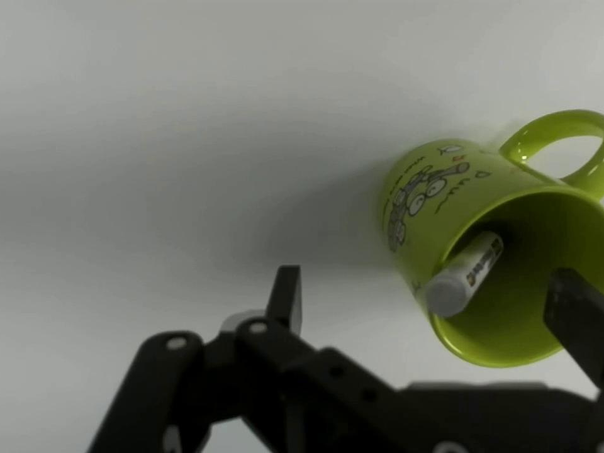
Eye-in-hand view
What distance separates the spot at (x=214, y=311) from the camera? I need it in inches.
Approximately 10.9 inches.

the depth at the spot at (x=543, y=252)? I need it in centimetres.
Maybe 22.4 centimetres.

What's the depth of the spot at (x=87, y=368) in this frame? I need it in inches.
Estimated at 11.2 inches.

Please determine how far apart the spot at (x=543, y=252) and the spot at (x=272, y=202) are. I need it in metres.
Roughly 0.144 metres.

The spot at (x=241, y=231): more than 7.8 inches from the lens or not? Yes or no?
Yes

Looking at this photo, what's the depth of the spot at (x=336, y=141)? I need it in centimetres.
Maybe 24.5 centimetres.

